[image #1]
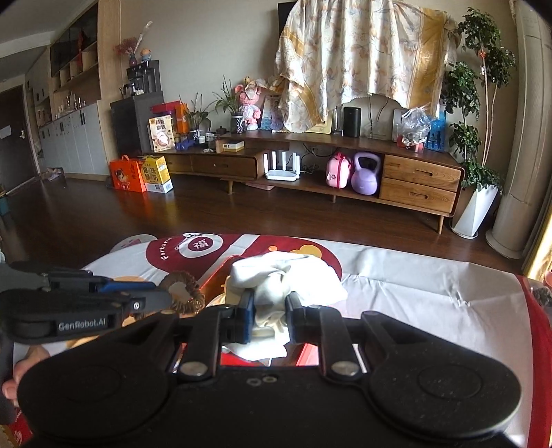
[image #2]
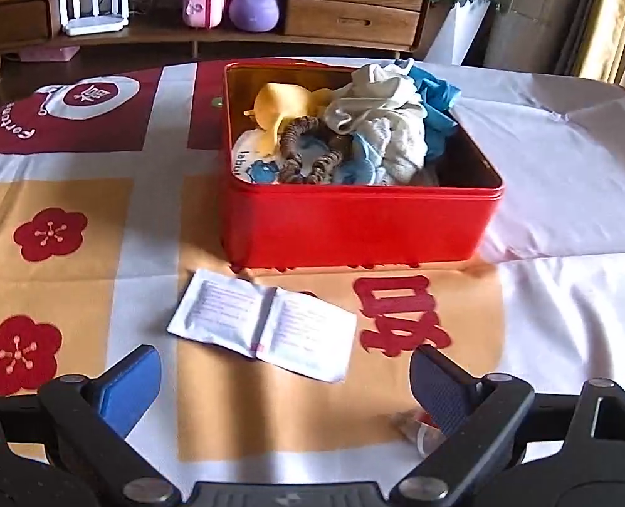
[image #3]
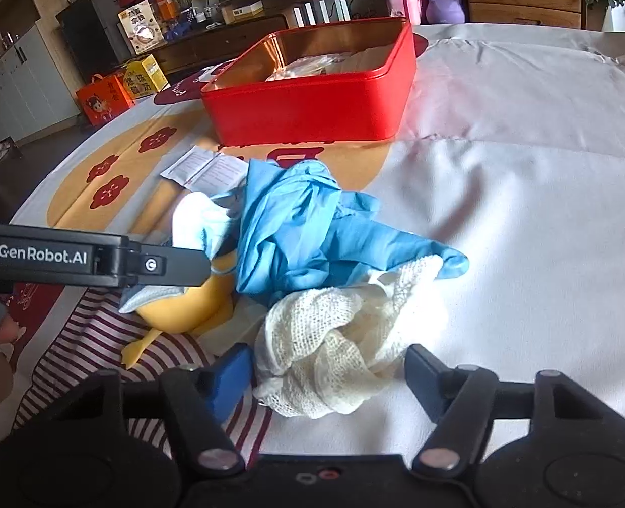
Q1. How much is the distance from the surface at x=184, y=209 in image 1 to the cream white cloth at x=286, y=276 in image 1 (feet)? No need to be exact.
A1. 6 feet

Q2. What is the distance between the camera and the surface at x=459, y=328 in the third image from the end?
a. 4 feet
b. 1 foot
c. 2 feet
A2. b

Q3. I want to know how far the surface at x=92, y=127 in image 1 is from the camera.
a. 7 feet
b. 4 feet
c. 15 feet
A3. a

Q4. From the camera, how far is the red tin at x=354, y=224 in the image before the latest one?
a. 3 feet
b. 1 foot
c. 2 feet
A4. b

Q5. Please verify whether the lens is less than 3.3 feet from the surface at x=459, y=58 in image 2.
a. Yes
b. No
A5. b

